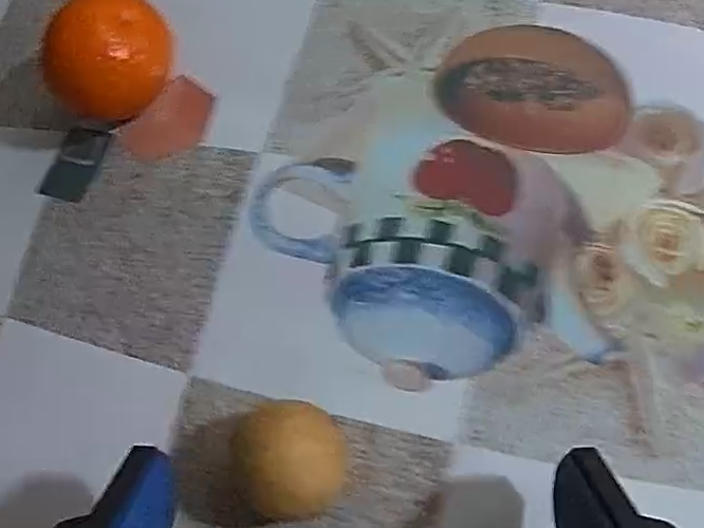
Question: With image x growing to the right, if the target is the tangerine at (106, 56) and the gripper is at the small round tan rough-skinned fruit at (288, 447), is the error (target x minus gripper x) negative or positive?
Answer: Negative.

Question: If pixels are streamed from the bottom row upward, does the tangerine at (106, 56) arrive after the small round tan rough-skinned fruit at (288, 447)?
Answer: Yes.

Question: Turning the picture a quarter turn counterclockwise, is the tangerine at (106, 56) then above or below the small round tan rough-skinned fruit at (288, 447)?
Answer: Below.

